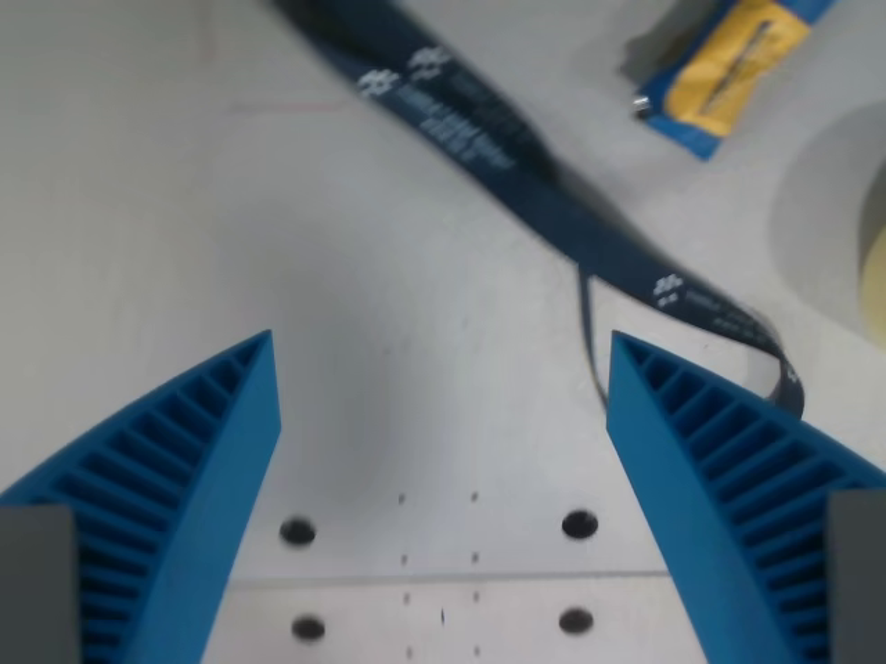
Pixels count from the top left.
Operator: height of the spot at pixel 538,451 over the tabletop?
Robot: 0 mm
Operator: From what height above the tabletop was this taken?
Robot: 343 mm
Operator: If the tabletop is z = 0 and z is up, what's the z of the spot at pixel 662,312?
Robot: 17 mm
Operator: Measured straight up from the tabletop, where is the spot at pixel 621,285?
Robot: 18 mm
